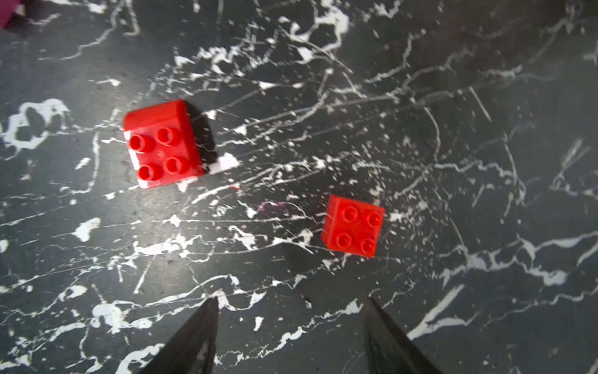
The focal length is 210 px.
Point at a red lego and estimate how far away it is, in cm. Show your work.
Pixel: (158, 133)
Opposite edges: (151, 106), (171, 182)
Size in pixels = sqrt((171 - 151)**2 + (182 - 106)**2) = 79 px
Real size ~ 4.4 cm
Depth = focal length * real size / size in pixels = 210 * 4.4 / 79 = 11.7 cm
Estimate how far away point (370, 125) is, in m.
0.151
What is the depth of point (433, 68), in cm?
15.1
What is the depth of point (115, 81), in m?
0.135
